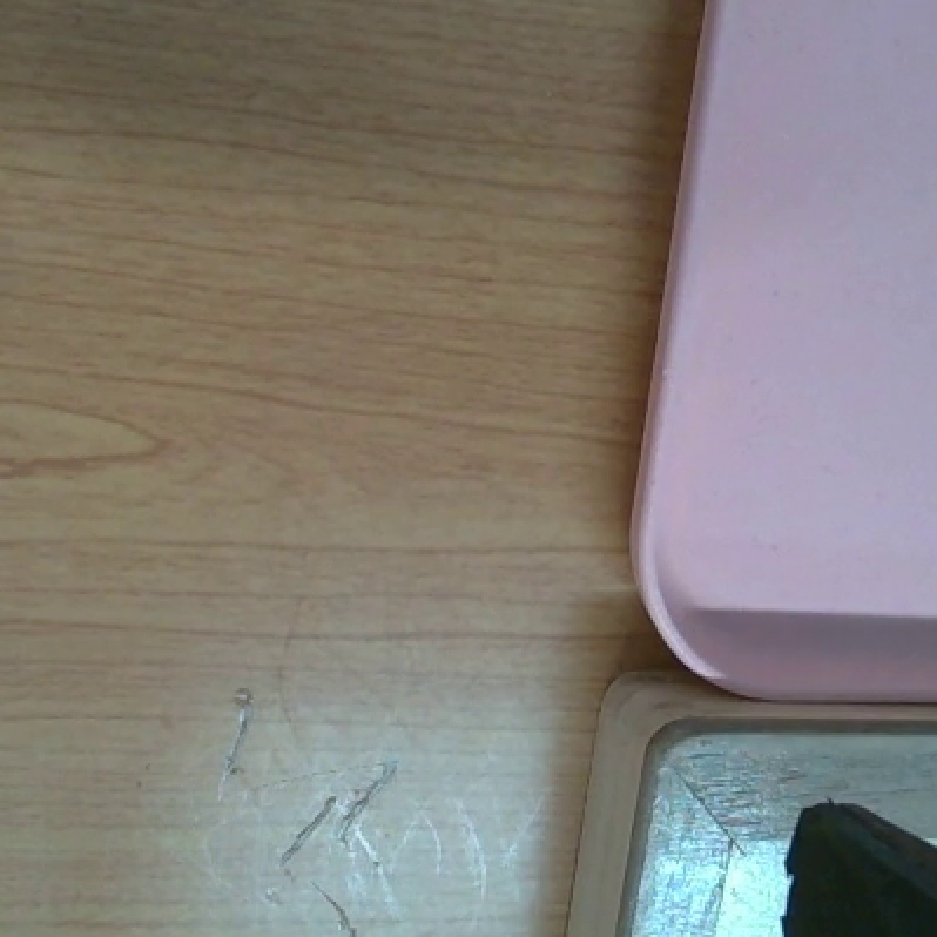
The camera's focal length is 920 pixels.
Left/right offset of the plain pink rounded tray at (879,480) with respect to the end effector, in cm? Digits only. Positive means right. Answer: 10.2
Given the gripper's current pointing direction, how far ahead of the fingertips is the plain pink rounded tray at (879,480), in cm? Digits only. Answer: 9.7
